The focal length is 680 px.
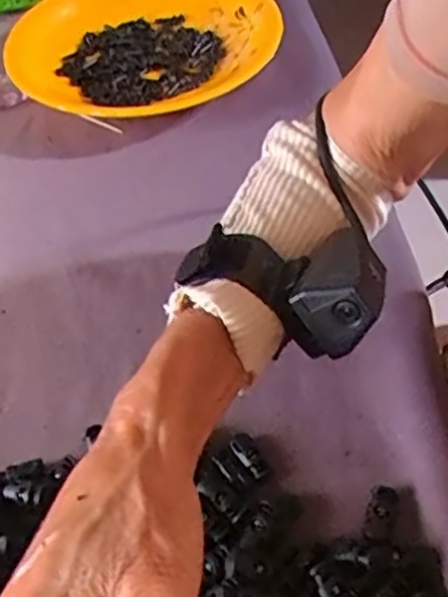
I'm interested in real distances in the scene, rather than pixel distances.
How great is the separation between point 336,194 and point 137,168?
9.51 inches

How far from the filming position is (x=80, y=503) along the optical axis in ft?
0.741

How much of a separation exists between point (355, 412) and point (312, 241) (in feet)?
0.374

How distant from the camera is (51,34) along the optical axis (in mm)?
622

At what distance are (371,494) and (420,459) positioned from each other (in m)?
0.034

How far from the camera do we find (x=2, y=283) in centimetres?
47.0

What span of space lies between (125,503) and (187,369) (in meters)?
0.060

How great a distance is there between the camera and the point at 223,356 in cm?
28.4

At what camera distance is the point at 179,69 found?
616mm

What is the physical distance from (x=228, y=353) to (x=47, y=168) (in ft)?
1.061

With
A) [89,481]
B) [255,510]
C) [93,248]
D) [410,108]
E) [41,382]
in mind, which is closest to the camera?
[89,481]

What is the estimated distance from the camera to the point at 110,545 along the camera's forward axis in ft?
0.701

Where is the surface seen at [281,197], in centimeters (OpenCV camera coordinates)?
(2.9, -5.2, 34.3)

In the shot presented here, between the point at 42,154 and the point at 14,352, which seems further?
the point at 42,154

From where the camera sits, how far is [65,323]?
447 millimetres

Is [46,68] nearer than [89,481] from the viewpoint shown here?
No

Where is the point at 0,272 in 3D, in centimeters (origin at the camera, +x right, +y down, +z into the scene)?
(-15.8, -1.8, 47.7)

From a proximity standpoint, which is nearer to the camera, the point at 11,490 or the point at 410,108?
the point at 410,108

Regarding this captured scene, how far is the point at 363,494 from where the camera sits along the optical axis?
0.361 m

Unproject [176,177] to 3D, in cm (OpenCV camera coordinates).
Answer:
(-3.9, -10.0, 55.4)

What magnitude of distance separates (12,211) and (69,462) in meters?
0.226

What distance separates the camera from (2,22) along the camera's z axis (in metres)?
0.688

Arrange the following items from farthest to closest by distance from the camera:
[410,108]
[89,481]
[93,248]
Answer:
[93,248] > [410,108] > [89,481]
